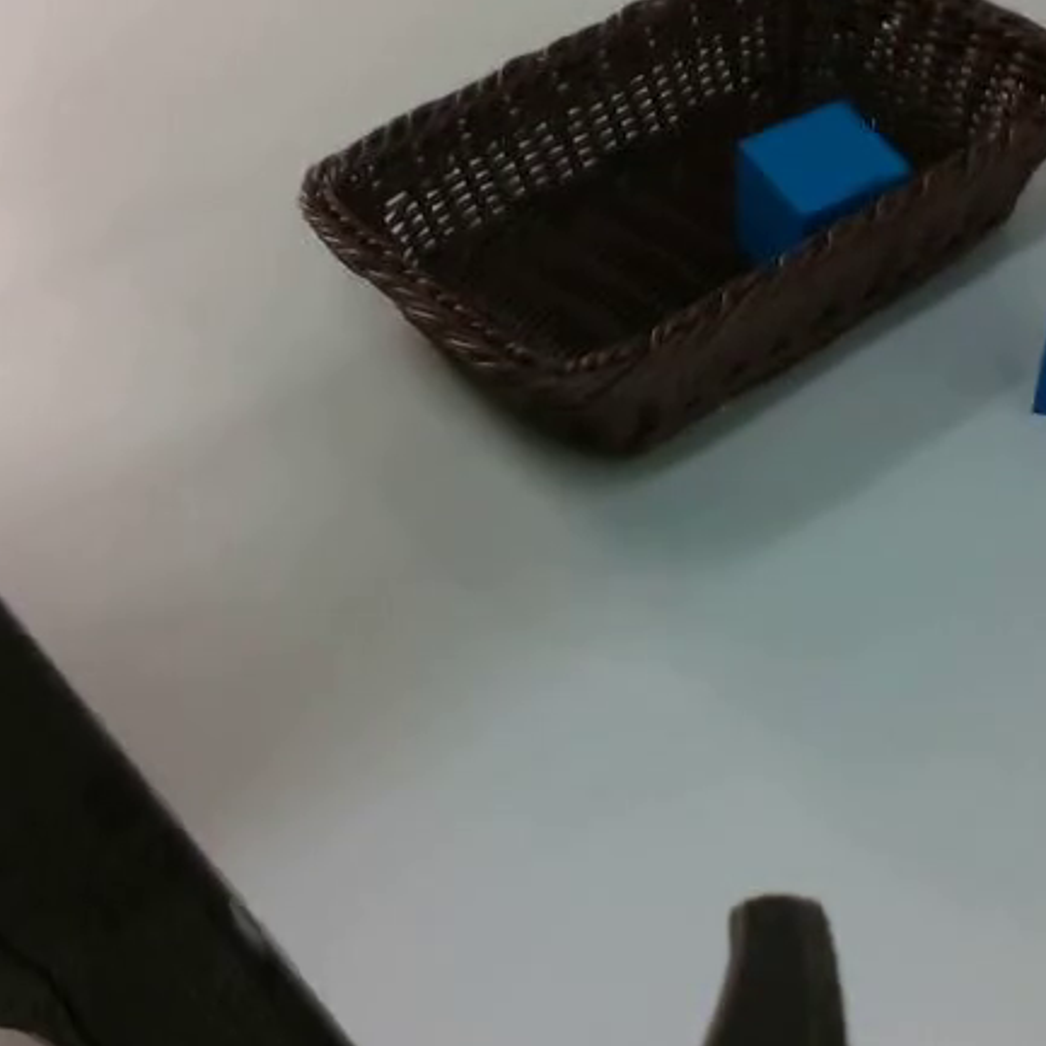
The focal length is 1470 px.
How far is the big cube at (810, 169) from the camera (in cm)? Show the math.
Actual size ≈ 6.4 cm
Edges: (735, 217), (874, 129)
Size in the image = √((874 − 735)² + (217 − 129)²) = 165 px
Depth = focal length × actual size / size in the image = 1470 × 6.4 / 165 = 57.0 cm
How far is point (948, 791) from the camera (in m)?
0.455
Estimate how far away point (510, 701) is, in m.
0.488
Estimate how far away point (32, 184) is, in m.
0.707
